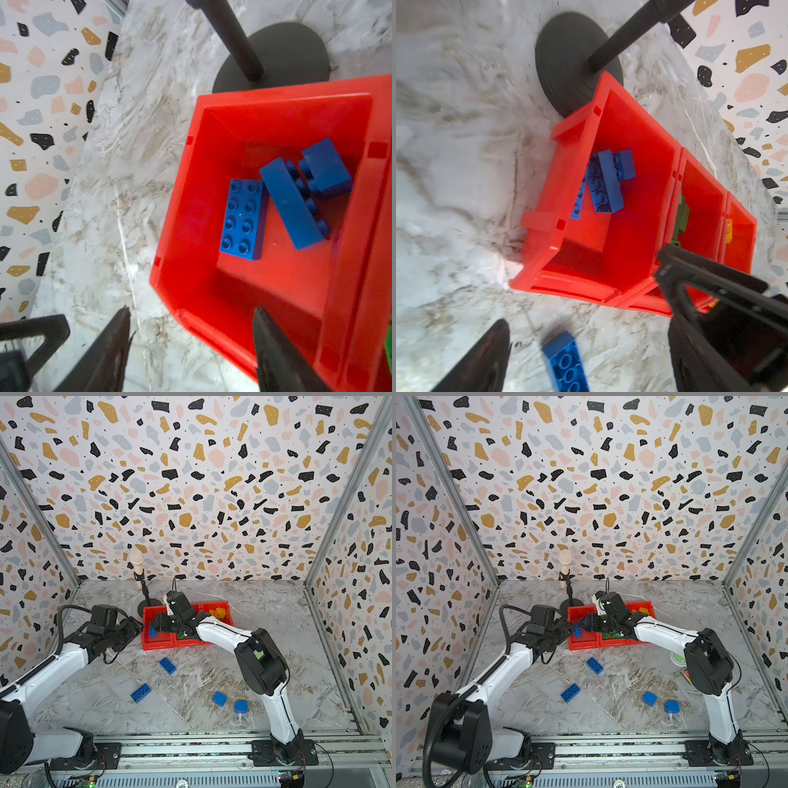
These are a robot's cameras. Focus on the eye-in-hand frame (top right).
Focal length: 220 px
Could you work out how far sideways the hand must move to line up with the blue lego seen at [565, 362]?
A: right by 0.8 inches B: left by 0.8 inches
B
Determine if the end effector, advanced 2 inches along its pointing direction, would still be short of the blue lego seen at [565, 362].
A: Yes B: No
A
